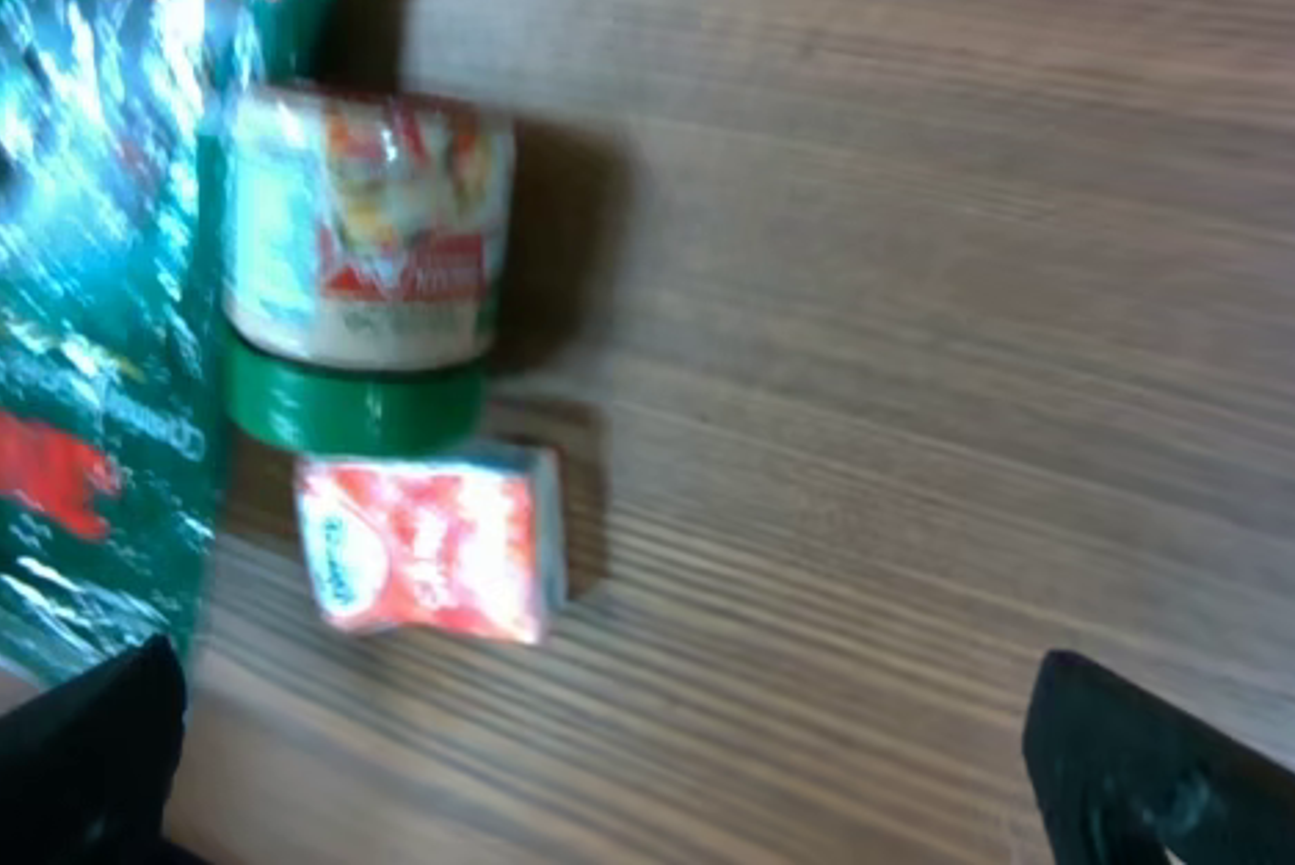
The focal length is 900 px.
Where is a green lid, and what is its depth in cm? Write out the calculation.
Pixel: (316, 410)
Endpoints: (231, 387), (477, 421)
Span in pixels = sqrt((477 - 231)^2 + (421 - 387)^2) = 248 px
Physical span: about 6.1 cm
Depth = focal length * physical span / span in pixels = 900 * 6.1 / 248 = 22.1 cm
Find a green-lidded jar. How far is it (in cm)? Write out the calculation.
Pixel: (371, 175)
Endpoints: (348, 454), (376, 96)
Span in pixels = sqrt((376 - 348)^2 + (454 - 96)^2) = 359 px
Physical span: about 8.4 cm
Depth = focal length * physical span / span in pixels = 900 * 8.4 / 359 = 21.1 cm
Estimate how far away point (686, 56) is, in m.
0.222
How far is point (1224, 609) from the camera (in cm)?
20.5
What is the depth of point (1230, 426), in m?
0.196
